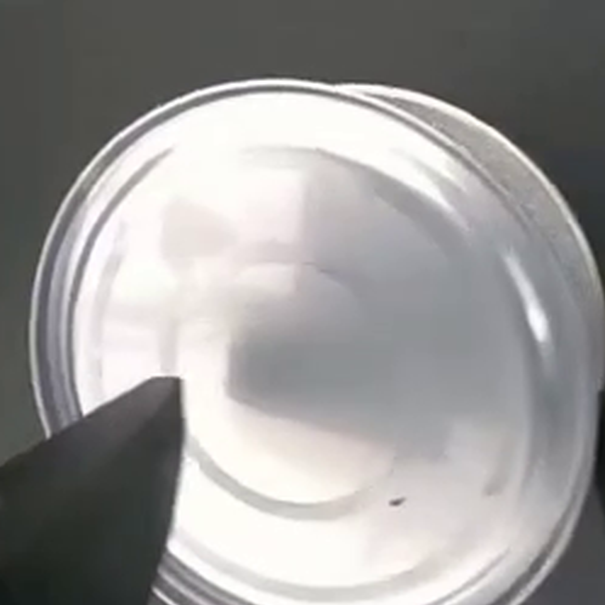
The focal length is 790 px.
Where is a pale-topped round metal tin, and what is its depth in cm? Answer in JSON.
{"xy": [319, 256], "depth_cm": 10.5}
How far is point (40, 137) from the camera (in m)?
0.21
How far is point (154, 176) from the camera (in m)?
0.11
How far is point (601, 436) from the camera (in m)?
0.10
